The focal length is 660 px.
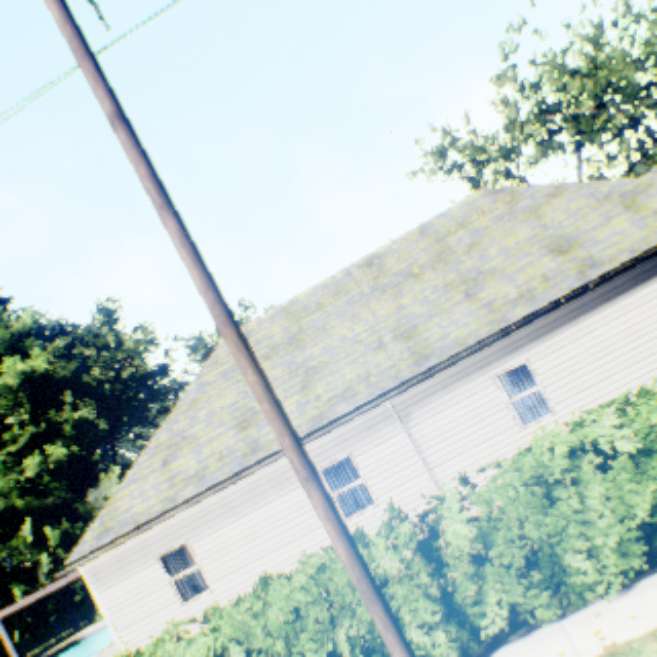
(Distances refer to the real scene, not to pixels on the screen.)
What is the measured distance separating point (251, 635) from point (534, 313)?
11074 mm

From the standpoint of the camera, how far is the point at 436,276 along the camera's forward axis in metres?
19.1

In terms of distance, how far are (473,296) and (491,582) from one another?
37.3 ft

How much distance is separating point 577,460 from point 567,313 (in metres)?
9.73

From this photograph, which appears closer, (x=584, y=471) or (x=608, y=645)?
(x=608, y=645)

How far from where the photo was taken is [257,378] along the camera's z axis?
6.67m

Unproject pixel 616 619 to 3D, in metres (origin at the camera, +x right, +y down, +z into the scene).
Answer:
(2.86, 2.89, 6.09)

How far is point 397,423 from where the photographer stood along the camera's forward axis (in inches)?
647

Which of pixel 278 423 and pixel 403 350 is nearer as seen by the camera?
pixel 278 423

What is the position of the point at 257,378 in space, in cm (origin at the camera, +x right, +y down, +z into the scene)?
(-71, 54, 667)

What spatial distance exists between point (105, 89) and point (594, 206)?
46.9 feet

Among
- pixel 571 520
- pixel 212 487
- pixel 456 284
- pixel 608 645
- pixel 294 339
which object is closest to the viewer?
pixel 608 645

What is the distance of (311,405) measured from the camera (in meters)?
17.4

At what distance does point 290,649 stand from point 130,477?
40.3 ft

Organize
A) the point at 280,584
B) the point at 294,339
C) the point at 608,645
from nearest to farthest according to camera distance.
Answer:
the point at 608,645
the point at 280,584
the point at 294,339

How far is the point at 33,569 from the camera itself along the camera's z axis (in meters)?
42.9

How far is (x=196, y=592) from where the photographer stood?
1738 centimetres

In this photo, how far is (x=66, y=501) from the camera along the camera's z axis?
4357 centimetres

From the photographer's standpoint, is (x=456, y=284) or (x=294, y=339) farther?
(x=294, y=339)

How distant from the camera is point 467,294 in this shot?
17704 mm

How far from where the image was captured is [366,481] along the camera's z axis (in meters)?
16.4

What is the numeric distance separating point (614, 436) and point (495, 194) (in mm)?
15299

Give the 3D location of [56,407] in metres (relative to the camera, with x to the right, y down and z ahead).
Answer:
(-18.43, 5.61, 45.38)
